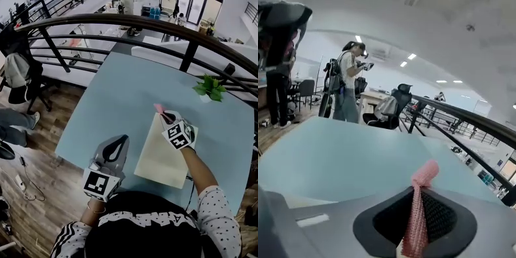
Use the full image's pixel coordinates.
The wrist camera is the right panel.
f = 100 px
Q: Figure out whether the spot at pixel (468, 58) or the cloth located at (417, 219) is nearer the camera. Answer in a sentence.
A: Comparing how far the cloth located at (417, 219) and the spot at pixel (468, 58) are from the camera, the nearer is the cloth located at (417, 219).
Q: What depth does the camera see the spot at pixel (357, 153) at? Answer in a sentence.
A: The photo places the spot at pixel (357, 153) at a depth of 12.8 inches.
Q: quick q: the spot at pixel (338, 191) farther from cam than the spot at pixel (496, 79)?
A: no
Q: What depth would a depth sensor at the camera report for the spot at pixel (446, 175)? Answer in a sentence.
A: The spot at pixel (446, 175) appears at a camera distance of 11.4 inches.
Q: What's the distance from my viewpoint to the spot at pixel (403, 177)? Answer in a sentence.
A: In camera coordinates, the spot at pixel (403, 177) has a depth of 10.3 inches.
